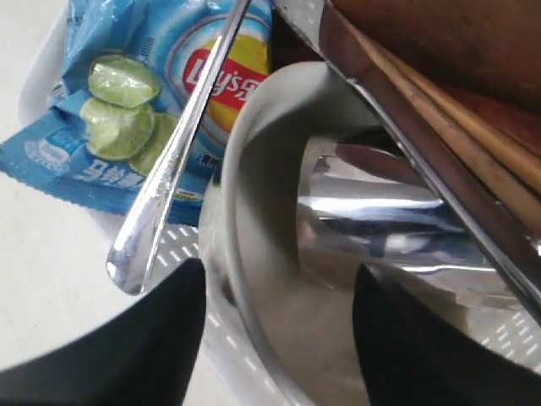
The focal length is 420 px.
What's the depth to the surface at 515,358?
about 18.5 centimeters

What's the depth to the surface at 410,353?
about 7.8 centimeters

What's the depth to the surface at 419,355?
about 7.3 centimeters

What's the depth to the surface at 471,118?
about 12.4 centimeters

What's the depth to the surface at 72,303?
about 29.5 centimeters

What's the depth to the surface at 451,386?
about 6.1 centimeters

